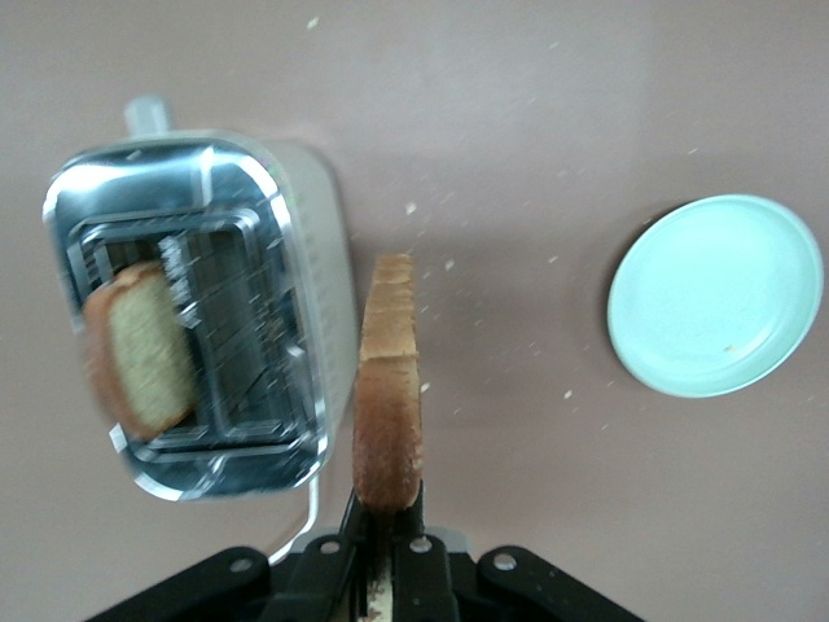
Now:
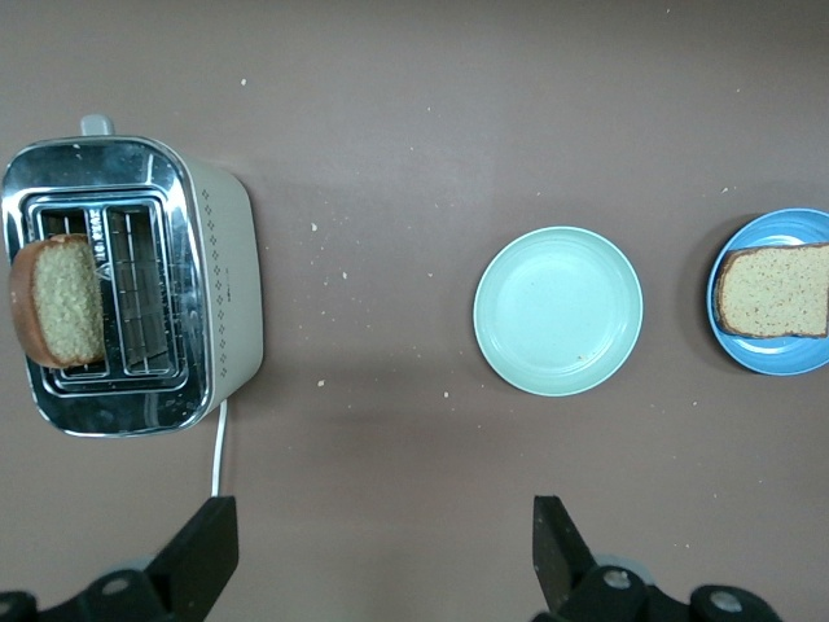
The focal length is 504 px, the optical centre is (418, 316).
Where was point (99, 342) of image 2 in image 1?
[186, 393]
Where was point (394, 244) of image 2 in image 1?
[509, 224]
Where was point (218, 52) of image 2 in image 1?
out of view
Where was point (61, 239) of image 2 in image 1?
[130, 277]
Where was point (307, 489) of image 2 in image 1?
hidden
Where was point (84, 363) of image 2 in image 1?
[175, 423]
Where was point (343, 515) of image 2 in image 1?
[451, 520]
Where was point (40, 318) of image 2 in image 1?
[123, 388]
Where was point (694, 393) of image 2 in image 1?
out of view
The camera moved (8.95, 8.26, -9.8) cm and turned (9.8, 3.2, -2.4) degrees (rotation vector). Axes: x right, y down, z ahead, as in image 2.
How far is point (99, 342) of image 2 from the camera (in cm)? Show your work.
Match in image 1: (186, 393)
Lens distortion: small
With the camera's turn undone = (186, 393) rotated by (-9.8, -3.2, 2.4) degrees = (135, 477)
Disparity in y = 477 - 342 = 135 px
Pixels from centre = 477 - 316 = 161 px
Depth = (focal length * move down - pixels from centre * move ahead) / disparity = (504 * 8.26 - 161 * (-9.8)) / 135 = (4163.04 - (-1577.8)) / 135 = 5740.84 / 135 = 42.5 cm
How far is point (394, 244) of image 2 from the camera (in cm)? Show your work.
Match in image 1: (509, 224)
Lens distortion: small
With the camera's turn undone = (509, 224) rotated by (-9.8, -3.2, 2.4) degrees = (481, 315)
Disparity in x = 481 - 394 = 87 px
Pixels from centre = 481 - 418 = 63 px
Depth = (focal length * move right - pixels from centre * move ahead) / disparity = (504 * 8.95 - 63 * (-9.8)) / 87 = (4510.8 - (-617.4)) / 87 = 5128.2 / 87 = 58.9 cm
